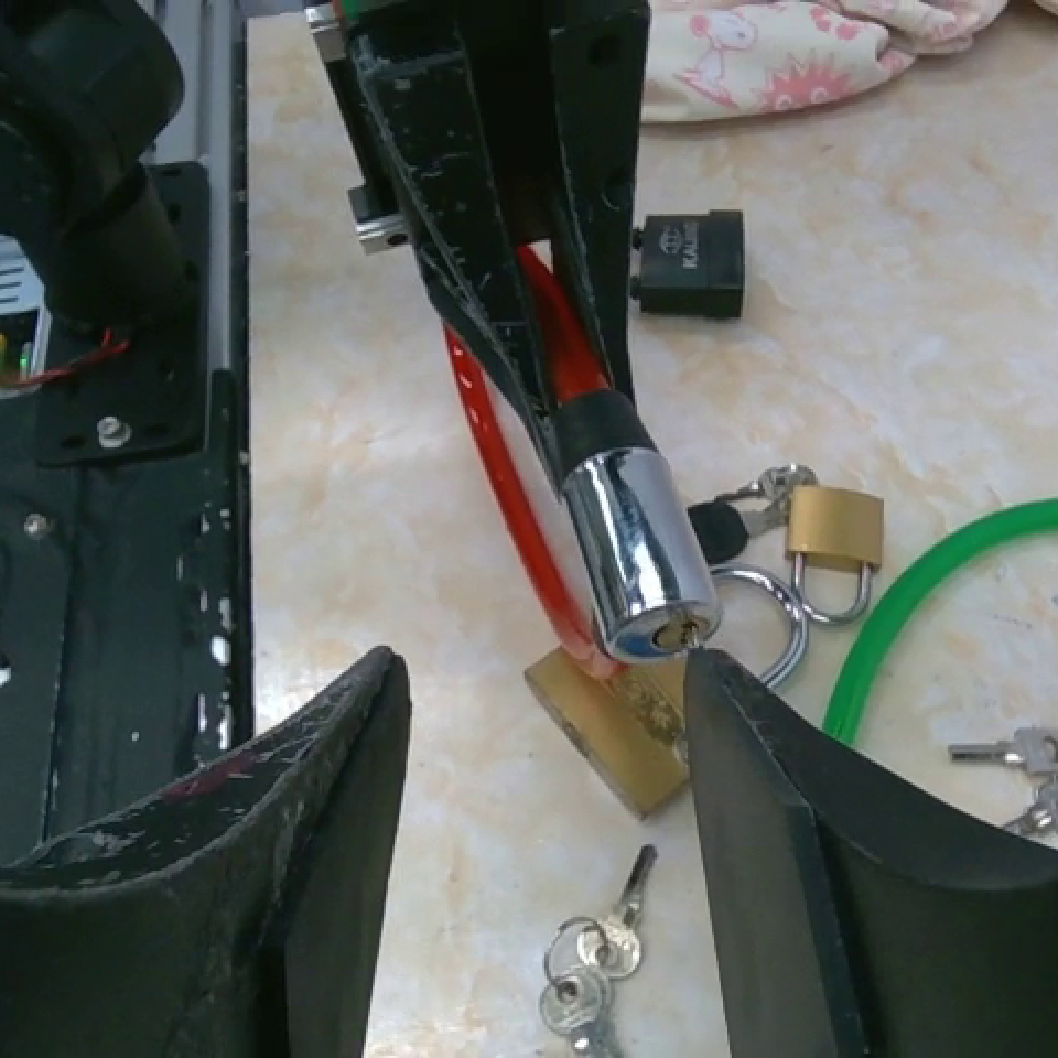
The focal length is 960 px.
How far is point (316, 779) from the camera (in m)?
0.092
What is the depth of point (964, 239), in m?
0.484
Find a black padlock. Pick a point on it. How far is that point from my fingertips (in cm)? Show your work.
Where the fingertips would meet: pixel (554, 667), depth ≈ 14.9 cm
Black padlock: pixel (688, 261), depth ≈ 44.1 cm
Forward = object depth - fingertip depth = 44.1 - 14.9 = 29.2 cm
Right of the fingertips ≈ 5.4 cm
Down from the fingertips ≈ -14.7 cm
Total distance = sqrt(forward^2 + right^2 + down^2) = sqrt(29.2^2 + 5.4^2 + (-14.7)^2) = 33.1 cm
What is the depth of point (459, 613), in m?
0.369
